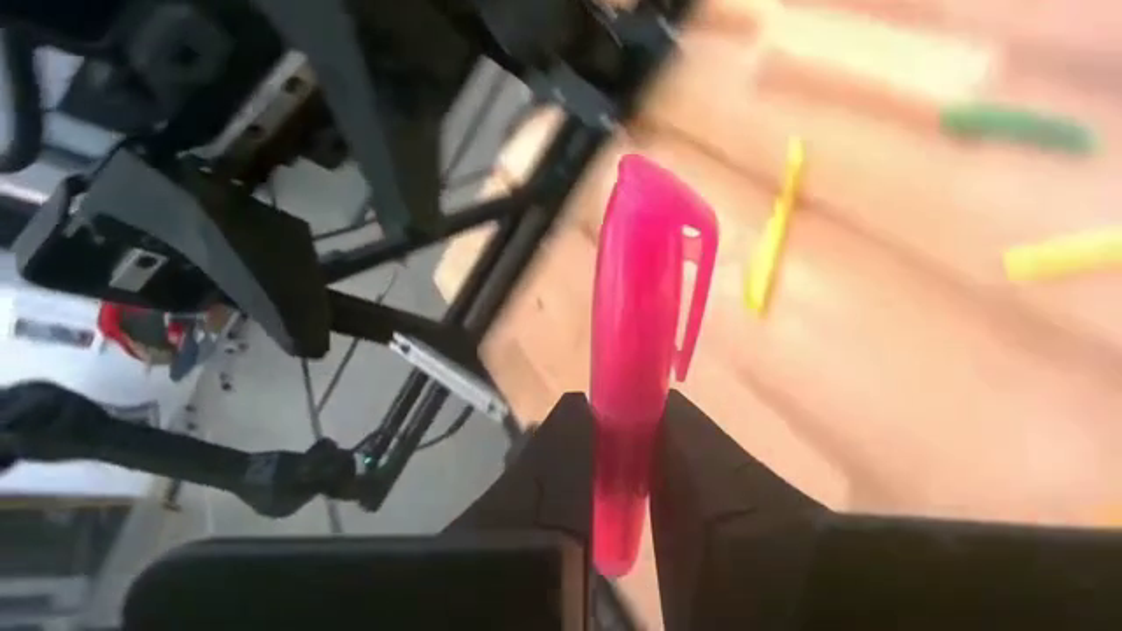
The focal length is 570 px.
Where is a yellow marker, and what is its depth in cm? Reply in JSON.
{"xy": [765, 256], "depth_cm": 43.9}
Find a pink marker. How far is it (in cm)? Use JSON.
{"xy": [633, 358], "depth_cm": 8.4}
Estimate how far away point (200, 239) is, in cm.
15.0
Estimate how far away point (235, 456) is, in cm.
67.3
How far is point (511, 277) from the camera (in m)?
0.674
